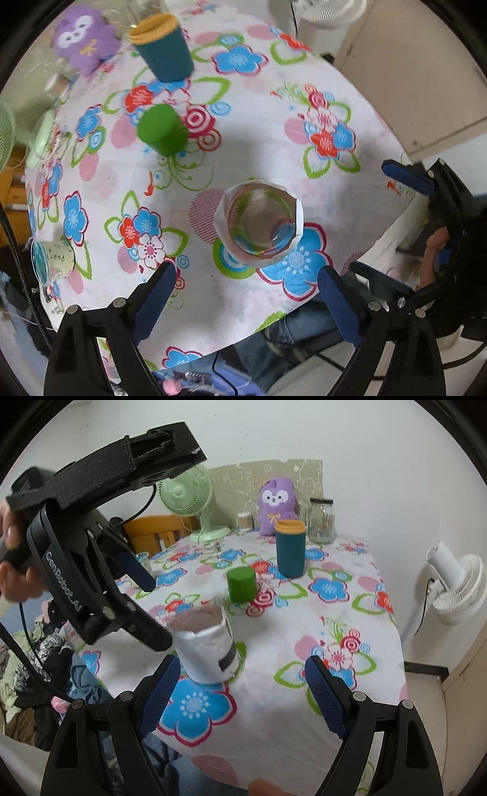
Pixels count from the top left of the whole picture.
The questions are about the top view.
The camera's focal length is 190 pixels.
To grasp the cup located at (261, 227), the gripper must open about sixty-five millimetres.
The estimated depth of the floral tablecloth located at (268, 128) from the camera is two hundred seven millimetres.
